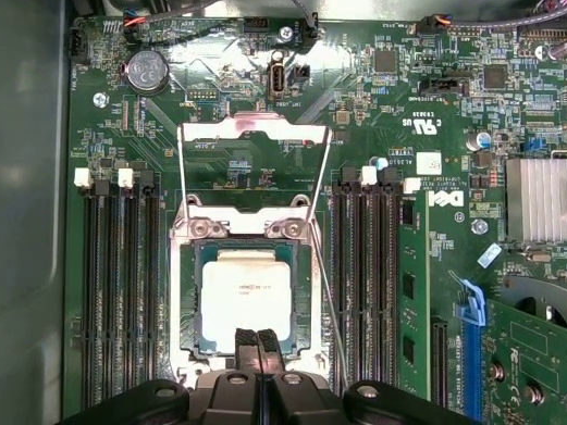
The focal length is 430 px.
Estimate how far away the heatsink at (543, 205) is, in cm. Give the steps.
Physical size: about 4.1 cm
Endpoints: (543, 160), (543, 241)
Size in pixels = 241 - 160 = 81 px
Distance from the camera = focal length * physical size / size in pixels = 430 * 4.1 / 81 = 21.8 cm
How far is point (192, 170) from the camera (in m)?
0.219
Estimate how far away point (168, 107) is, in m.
0.221
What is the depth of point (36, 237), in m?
0.190
